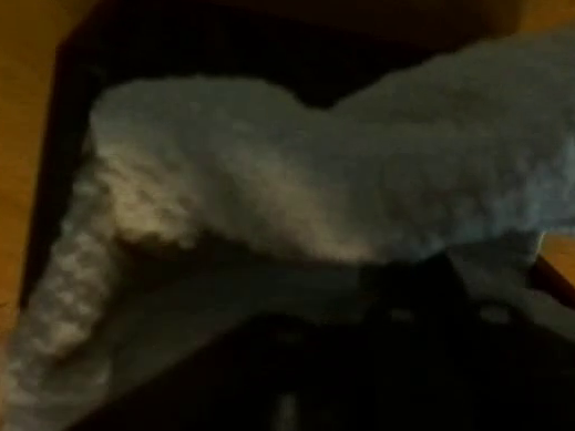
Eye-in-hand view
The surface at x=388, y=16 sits 267 millimeters from the camera.
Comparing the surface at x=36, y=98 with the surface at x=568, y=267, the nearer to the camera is the surface at x=36, y=98.
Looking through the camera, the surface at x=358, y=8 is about 265 millimeters away.
